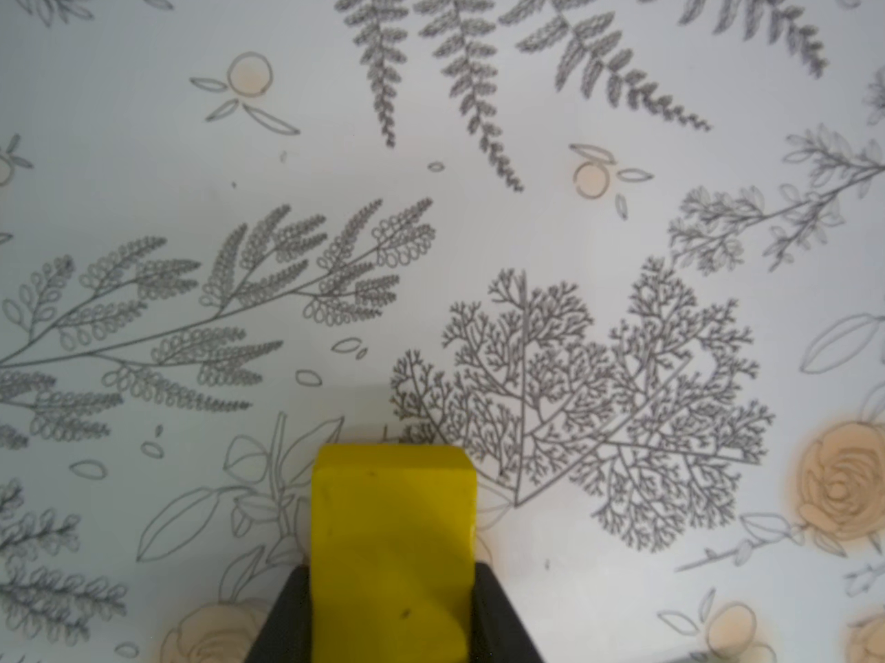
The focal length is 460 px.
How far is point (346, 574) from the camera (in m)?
0.079
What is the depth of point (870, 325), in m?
0.105
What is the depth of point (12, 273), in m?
0.091
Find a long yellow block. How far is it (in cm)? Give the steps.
Pixel: (392, 495)
Edges: (311, 591), (470, 594)
Apparent size = sqrt((470 - 311)^2 + (594 - 591)^2) = 159 px
Physical size ≈ 2.7 cm
Depth = focal length * physical size / apparent size = 460 * 2.7 / 159 = 7.8 cm
